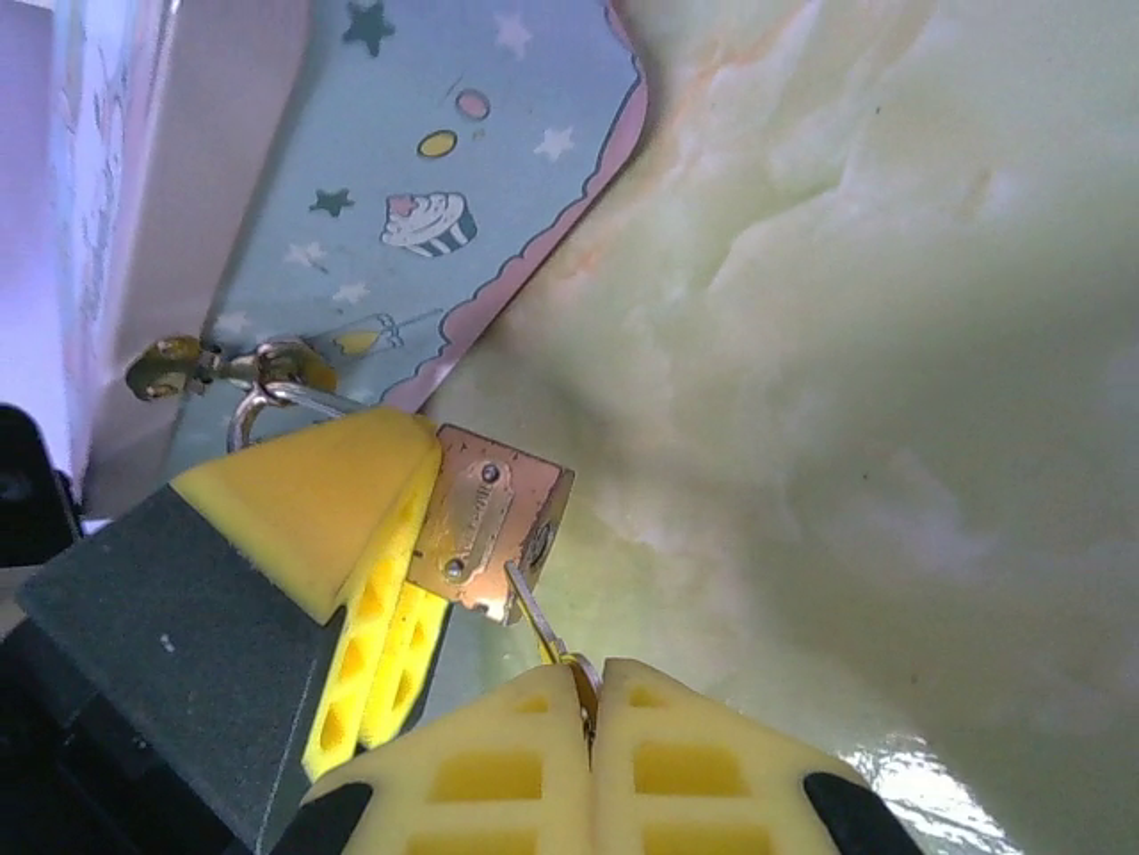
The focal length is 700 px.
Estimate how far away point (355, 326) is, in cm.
14.4
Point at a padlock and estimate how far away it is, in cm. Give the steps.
Location: (493, 521)
Edge pixels: (452, 600), (510, 445)
Span in the image = sqrt((510 - 452)**2 + (600 - 445)**2) = 165 px
Physical span ~ 2.9 cm
Distance = focal length * physical span / span in the image = 700 * 2.9 / 165 = 12.3 cm
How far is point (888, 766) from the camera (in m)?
0.10
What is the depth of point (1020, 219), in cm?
8.3
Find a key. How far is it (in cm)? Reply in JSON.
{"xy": [536, 617], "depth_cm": 11.3}
